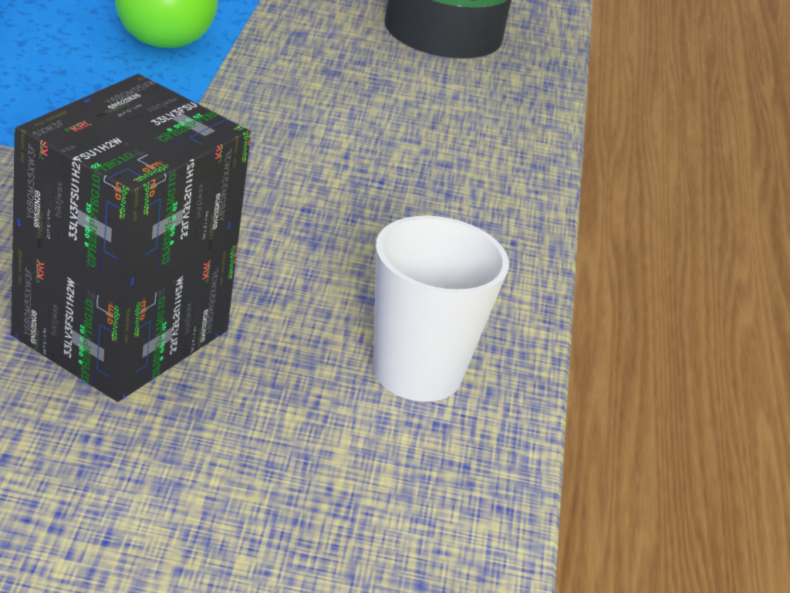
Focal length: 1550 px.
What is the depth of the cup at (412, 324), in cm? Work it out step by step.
Real size ≈ 9.2 cm
Opposite edges: (386, 388), (456, 220)
Size in pixels = √((456 − 386)² + (388 − 220)²) = 182 px
Depth = focal length × real size ÷ size in pixels = 1550 × 9.2 ÷ 182 = 78.4 cm
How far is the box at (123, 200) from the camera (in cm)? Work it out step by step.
Real size ≈ 15.5 cm
Opposite edges: (101, 392), (139, 74)
Size in pixels = √((139 − 101)² + (392 − 74)²) = 320 px
Depth = focal length × real size ÷ size in pixels = 1550 × 15.5 ÷ 320 = 75.1 cm
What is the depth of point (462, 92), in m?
1.057
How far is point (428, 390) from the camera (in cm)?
77.3
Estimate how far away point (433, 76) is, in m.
1.069
